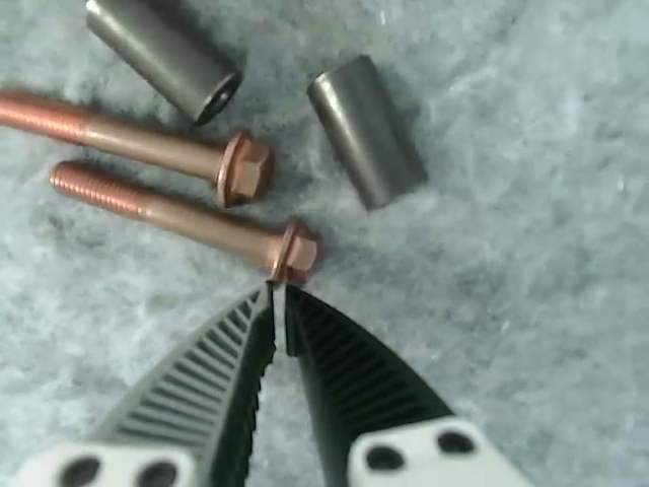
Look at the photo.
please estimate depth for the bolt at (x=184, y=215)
roughly 133 mm
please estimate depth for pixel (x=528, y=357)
roughly 132 mm
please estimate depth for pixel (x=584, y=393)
roughly 134 mm
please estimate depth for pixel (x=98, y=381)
roughly 152 mm
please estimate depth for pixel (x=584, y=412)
roughly 135 mm
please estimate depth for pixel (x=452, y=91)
roughly 123 mm
